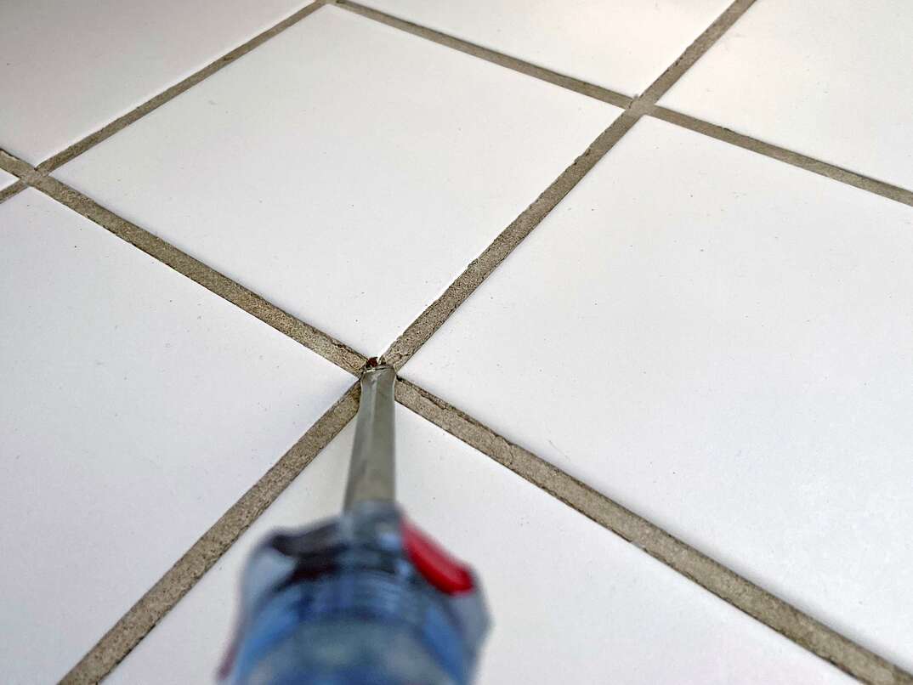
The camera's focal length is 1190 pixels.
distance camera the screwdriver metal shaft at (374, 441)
246 millimeters
